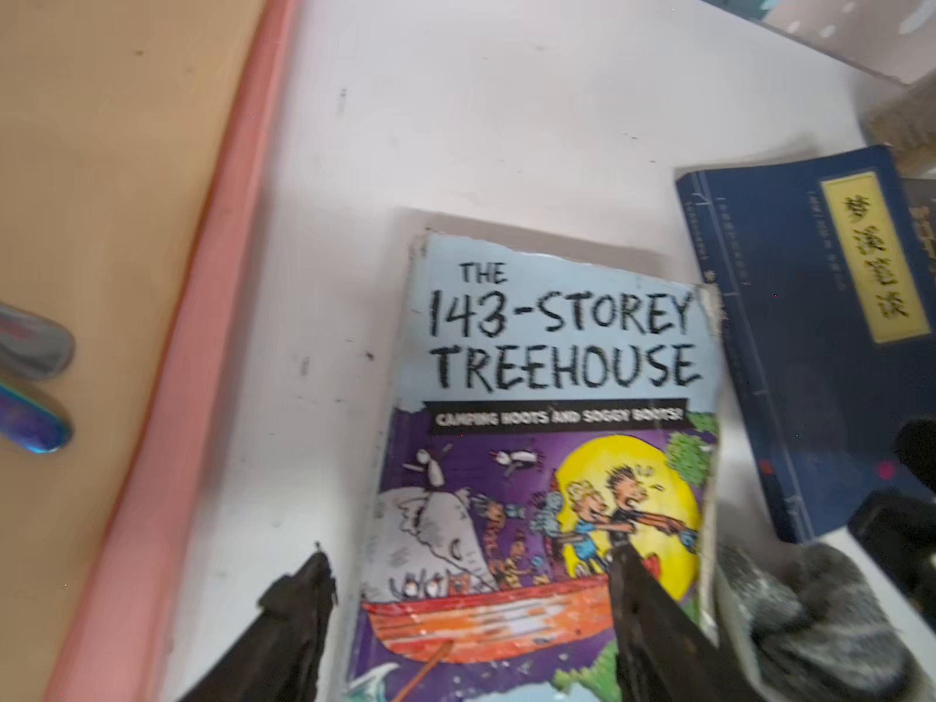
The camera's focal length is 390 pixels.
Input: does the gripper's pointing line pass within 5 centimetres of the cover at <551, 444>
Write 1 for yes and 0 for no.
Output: 1
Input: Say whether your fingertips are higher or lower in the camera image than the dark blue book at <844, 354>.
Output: In the camera image, the fingertips appear lower than the dark blue book at <844, 354>.
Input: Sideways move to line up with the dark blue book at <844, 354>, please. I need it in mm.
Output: Estimate: 208 millimetres right.
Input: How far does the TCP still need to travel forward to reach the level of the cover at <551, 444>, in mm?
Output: The cover at <551, 444>: 55 millimetres.
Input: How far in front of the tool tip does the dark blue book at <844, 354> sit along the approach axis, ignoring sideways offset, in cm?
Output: Still 12.7 centimetres.
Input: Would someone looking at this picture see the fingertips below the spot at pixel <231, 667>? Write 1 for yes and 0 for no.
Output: 0.
